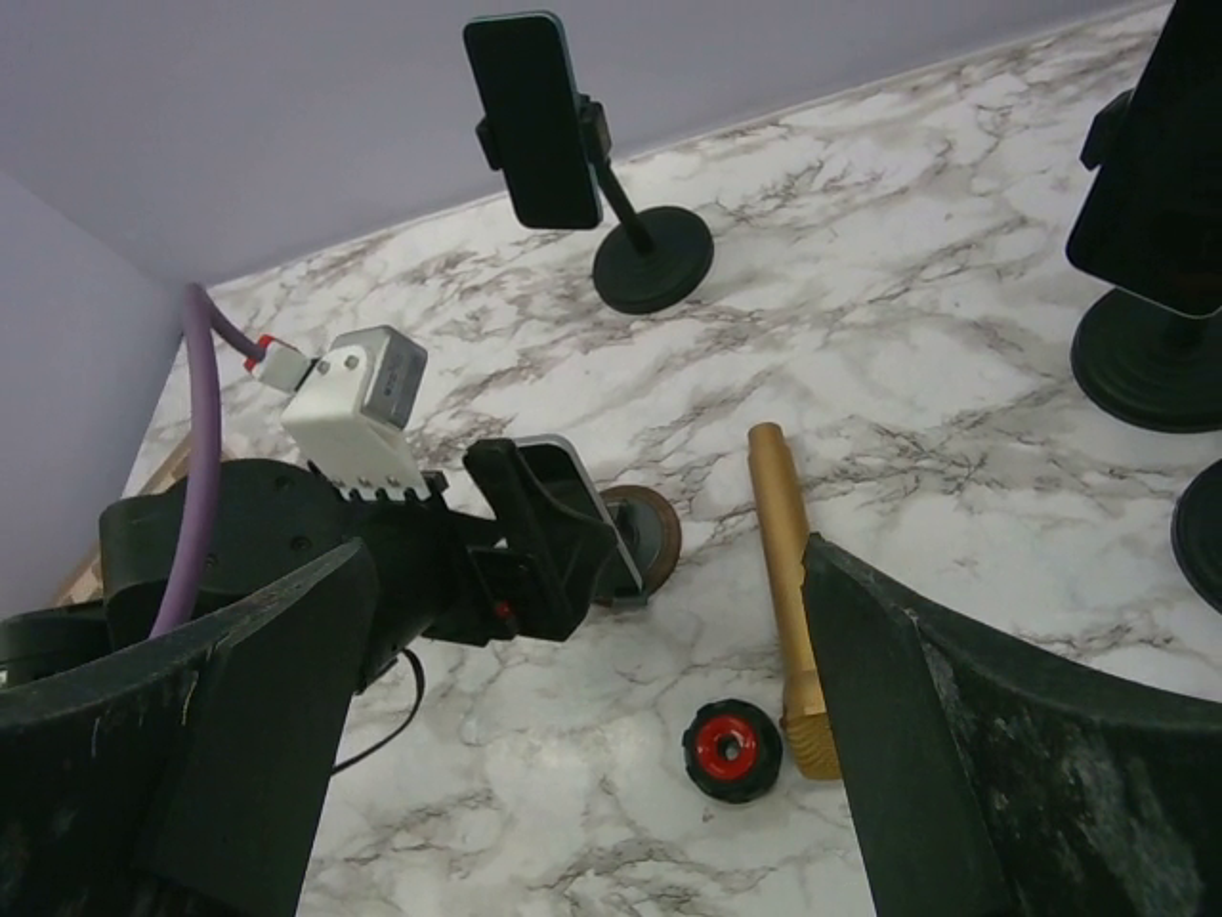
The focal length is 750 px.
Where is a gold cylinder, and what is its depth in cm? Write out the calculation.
Location: (774, 476)
Edge pixels: (769, 423), (816, 779)
Span in the image = √((816 - 769)² + (779 - 423)²) = 359 px
Real span ≈ 23.3 cm
Depth = focal length × real span / span in the image = 750 × 23.3 / 359 = 48.7 cm
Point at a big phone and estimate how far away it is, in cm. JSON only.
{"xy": [1148, 234], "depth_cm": 32.5}
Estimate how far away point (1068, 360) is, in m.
0.491
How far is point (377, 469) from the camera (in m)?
0.325
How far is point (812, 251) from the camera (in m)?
0.614
